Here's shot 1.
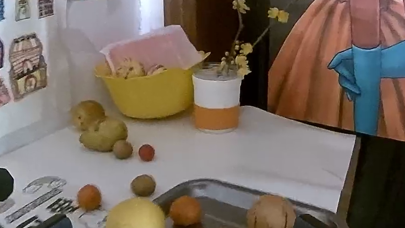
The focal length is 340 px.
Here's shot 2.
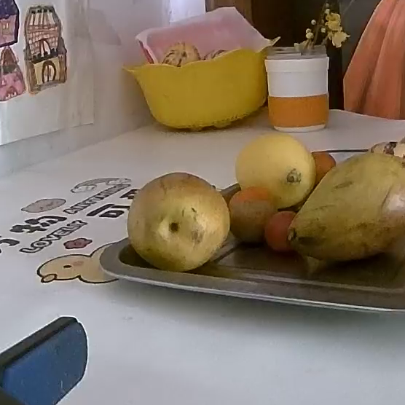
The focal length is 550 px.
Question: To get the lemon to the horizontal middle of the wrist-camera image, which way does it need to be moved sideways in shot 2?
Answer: Left.

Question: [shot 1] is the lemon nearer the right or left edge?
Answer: Left.

